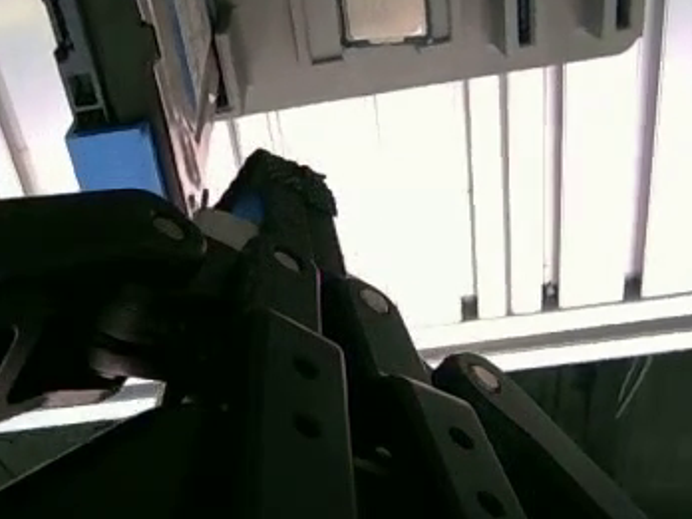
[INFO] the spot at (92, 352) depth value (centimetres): 10.4
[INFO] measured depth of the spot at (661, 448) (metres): 1.608
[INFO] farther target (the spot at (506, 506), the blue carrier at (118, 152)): blue carrier at (118, 152)
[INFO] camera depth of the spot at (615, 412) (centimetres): 155.0
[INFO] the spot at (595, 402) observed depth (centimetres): 153.2
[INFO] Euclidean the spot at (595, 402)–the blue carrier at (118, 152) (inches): 57.9
